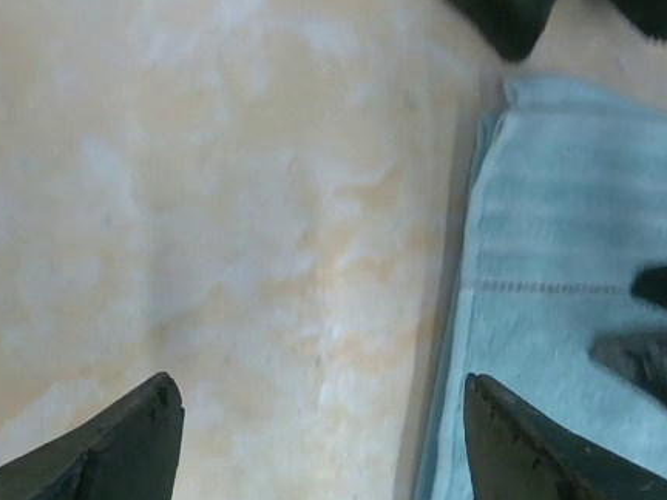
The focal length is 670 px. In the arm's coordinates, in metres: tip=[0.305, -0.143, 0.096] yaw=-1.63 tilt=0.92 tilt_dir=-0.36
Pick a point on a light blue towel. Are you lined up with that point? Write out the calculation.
Light blue towel: at (612, 190)
Going straight down, the gripper lands at: (233, 360)
Offset right in the image ≈ 0.152 m
Offset up in the image ≈ 0.066 m
Image right, in the arm's axes = (cos(yaw), sin(yaw)) = (cos(-1.63), sin(-1.63)) = (-0.059, -0.998)
Image up, in the arm's axes = (-sin(yaw), cos(yaw)) = (0.998, -0.059)
Move = offset right × image right + offset up × image up = 0.152 × (-0.059, -0.998) + 0.066 × (0.998, -0.059) = (0.057, -0.156) m
New position = tip + move = (0.305, -0.143) + (0.057, -0.156) = (0.362, -0.299) m
Length of the move = √(0.057² + (-0.156)²) = 0.166 m
Lined up (within 0.02 m)? 0.166 ≥ 0.02, so no
